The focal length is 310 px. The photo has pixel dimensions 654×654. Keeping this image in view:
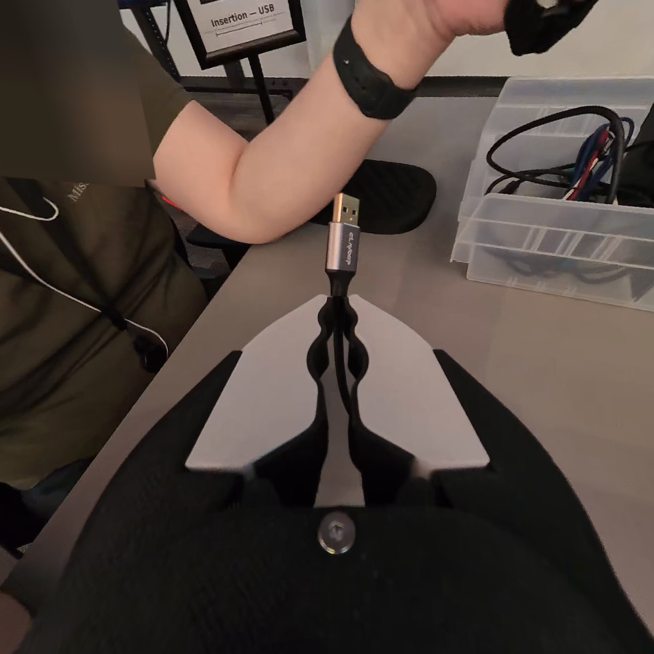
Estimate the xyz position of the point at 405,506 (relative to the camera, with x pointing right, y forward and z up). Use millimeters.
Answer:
(15, 57, -33)

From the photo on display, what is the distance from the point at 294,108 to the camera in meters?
0.244

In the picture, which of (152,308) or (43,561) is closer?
(43,561)

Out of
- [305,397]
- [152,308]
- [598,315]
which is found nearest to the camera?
[305,397]

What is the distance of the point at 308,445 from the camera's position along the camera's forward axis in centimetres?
7.1

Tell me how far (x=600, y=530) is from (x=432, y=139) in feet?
1.597

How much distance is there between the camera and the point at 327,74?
8.37 inches

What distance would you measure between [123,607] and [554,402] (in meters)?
0.265

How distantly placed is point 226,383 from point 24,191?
0.299 m

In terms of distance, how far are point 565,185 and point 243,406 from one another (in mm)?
426

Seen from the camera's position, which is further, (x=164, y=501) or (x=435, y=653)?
(x=164, y=501)

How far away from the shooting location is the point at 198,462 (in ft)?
0.221

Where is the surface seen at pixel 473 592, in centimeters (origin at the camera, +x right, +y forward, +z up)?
(2.1, 4.4, -3.8)

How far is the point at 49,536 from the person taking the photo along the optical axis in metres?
0.232

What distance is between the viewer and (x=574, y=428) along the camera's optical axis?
0.211 meters

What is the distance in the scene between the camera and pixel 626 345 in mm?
236

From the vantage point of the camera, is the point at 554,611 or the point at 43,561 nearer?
the point at 554,611

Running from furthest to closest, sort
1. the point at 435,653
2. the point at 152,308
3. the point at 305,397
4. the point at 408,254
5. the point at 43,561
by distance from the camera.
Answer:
the point at 152,308, the point at 408,254, the point at 43,561, the point at 305,397, the point at 435,653

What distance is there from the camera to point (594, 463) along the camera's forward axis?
0.198 meters

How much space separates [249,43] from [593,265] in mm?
816

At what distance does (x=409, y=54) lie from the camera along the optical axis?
17.6 centimetres

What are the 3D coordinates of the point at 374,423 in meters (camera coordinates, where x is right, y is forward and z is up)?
(0.012, 0.074, -0.023)

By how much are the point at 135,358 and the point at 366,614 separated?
38.8 centimetres
